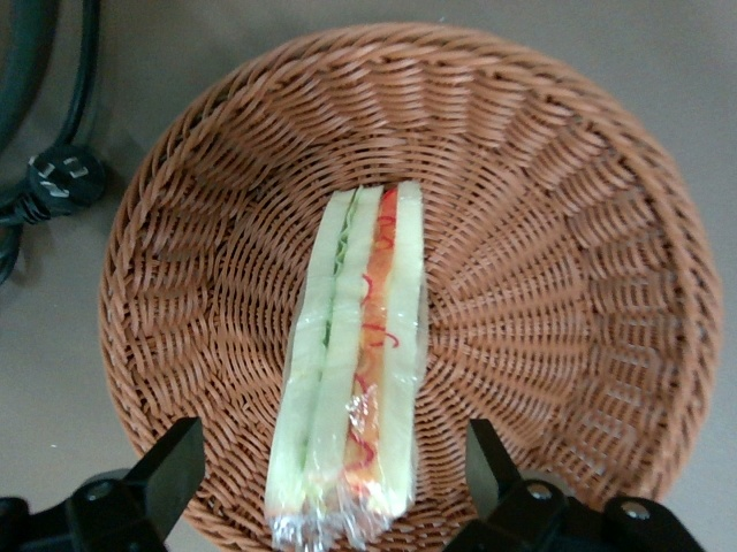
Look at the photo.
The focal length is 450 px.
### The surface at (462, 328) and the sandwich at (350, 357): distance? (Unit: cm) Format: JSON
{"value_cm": 9.8}

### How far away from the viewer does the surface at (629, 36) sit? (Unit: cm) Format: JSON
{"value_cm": 22.7}

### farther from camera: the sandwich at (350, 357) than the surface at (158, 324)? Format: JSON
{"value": false}

